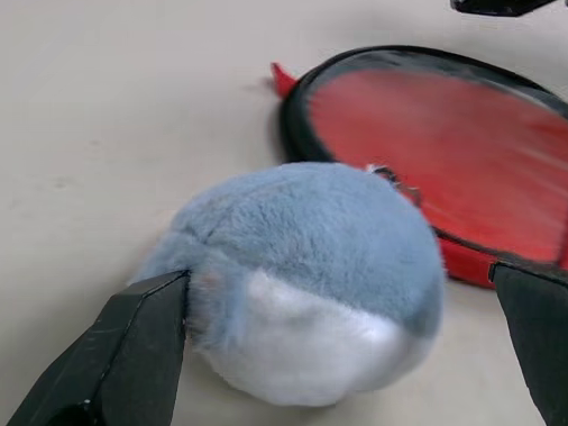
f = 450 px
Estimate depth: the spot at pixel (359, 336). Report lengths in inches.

3.8 in

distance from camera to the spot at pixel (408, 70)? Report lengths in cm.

26.7 cm

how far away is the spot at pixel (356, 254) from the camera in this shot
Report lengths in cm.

9.7 cm

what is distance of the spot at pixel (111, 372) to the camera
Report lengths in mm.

64 mm

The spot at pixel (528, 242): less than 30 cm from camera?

Yes

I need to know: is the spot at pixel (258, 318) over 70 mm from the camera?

Yes

